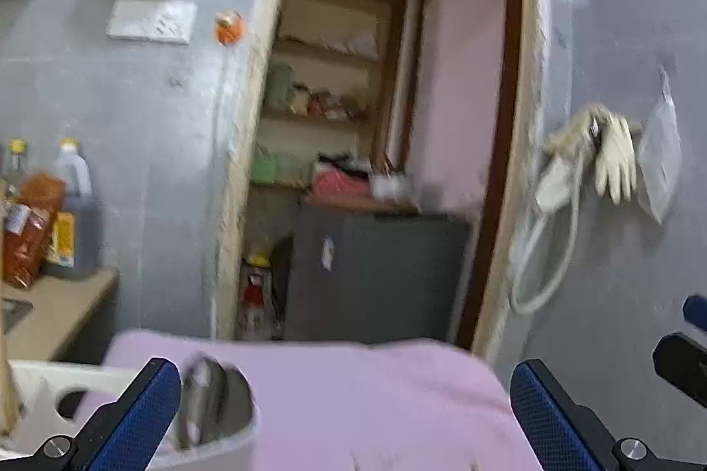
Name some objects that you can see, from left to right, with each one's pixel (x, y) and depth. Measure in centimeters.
1. brown plastic packet: [30, 222], 51.1 cm
2. clear plastic jug: [73, 251], 57.4 cm
3. gray refrigerator: [365, 277], 126.7 cm
4. white rubber glove: [615, 166], 69.5 cm
5. white plastic bag: [660, 158], 60.3 cm

